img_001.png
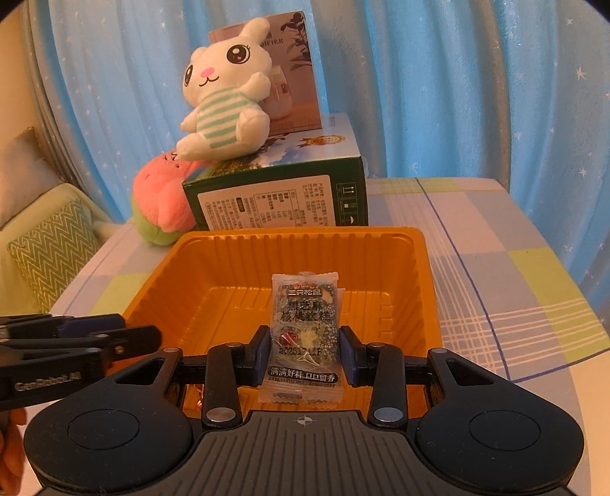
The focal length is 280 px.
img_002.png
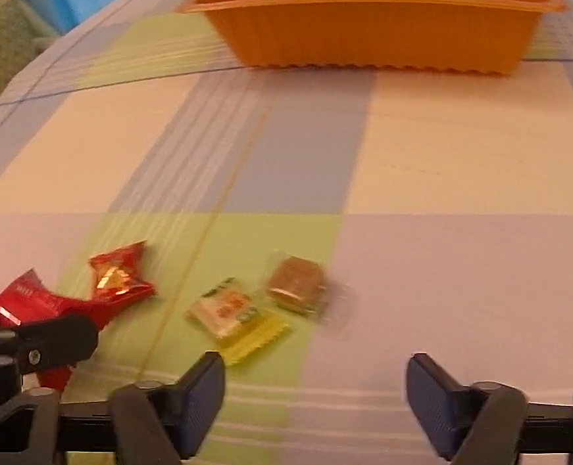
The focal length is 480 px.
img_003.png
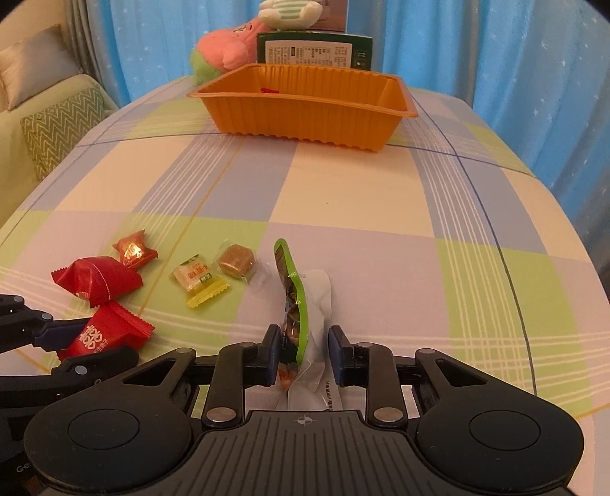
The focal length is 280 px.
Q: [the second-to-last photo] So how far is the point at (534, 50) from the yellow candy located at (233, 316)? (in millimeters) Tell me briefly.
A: Looks like 311 millimetres.
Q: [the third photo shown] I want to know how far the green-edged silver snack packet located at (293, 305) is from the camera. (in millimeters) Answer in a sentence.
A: The camera is 136 millimetres from the green-edged silver snack packet located at (293, 305).
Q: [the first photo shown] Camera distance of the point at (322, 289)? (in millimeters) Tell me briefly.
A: 151 millimetres or so.
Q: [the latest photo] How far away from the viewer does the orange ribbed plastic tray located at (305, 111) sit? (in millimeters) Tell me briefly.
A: Looks like 281 millimetres.
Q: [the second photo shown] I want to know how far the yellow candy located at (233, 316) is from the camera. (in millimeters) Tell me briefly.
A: About 202 millimetres from the camera.
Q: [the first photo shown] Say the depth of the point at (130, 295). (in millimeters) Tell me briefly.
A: Approximately 355 millimetres.
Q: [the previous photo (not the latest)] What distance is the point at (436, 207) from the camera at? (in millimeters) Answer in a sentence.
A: The depth is 239 millimetres.
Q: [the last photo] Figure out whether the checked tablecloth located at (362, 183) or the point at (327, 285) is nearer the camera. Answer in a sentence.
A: The point at (327, 285) is the nearer one.
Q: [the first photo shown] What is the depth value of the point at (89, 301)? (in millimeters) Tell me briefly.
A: Depth: 360 millimetres.
